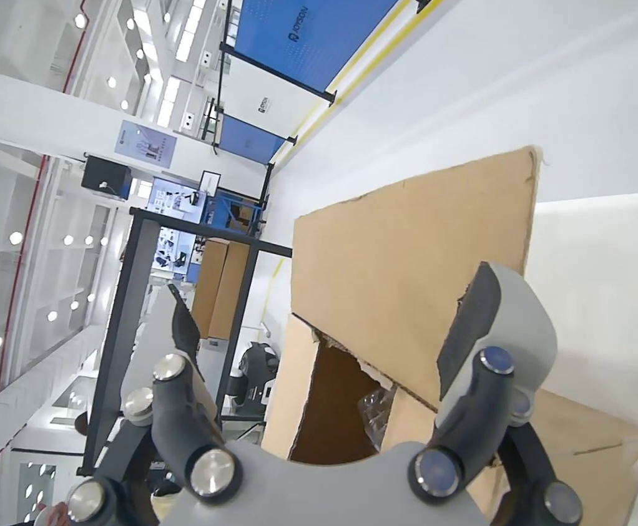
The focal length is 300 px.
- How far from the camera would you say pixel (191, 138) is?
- 396.7 centimetres
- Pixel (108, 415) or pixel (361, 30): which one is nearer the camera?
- pixel (108, 415)
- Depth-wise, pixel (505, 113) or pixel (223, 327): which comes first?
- pixel (223, 327)
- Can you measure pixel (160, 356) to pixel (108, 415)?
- 104.5 centimetres
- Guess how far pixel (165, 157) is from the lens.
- 393.7 centimetres
